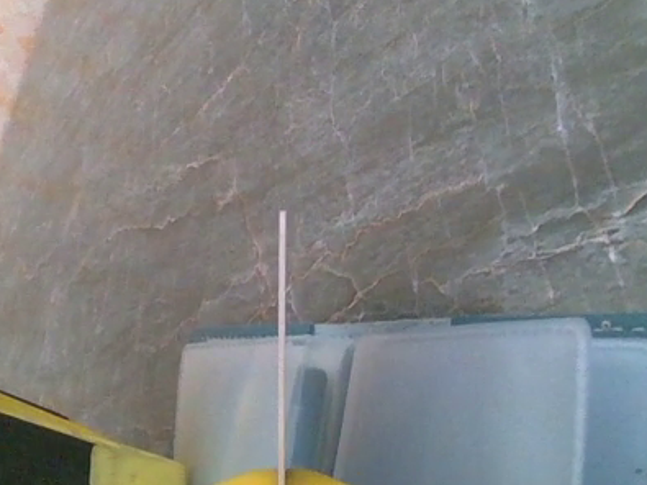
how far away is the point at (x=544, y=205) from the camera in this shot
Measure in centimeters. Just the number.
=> 12.4
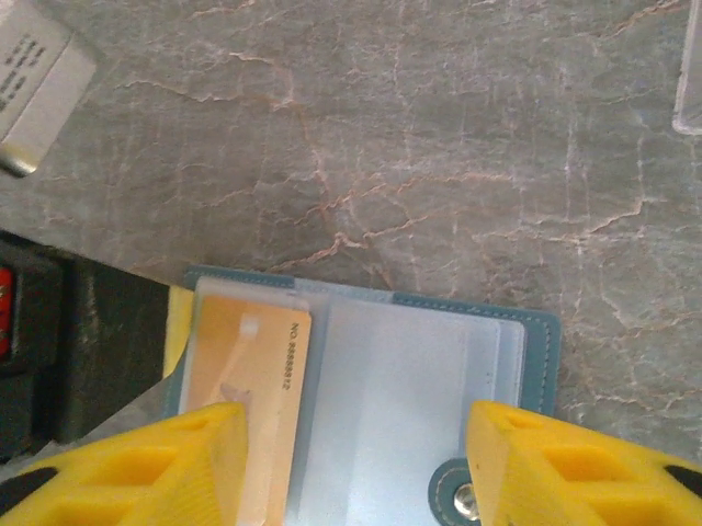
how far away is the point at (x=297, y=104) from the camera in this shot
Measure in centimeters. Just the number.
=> 18.4
